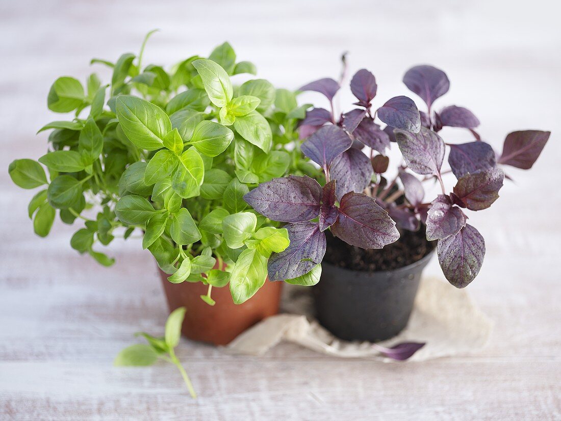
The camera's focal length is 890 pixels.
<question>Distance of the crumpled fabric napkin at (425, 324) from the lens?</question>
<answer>About 0.878 meters.</answer>
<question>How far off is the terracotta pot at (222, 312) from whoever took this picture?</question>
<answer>About 0.821 meters.</answer>
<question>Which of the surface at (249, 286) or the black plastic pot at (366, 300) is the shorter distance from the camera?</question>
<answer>The surface at (249, 286).</answer>
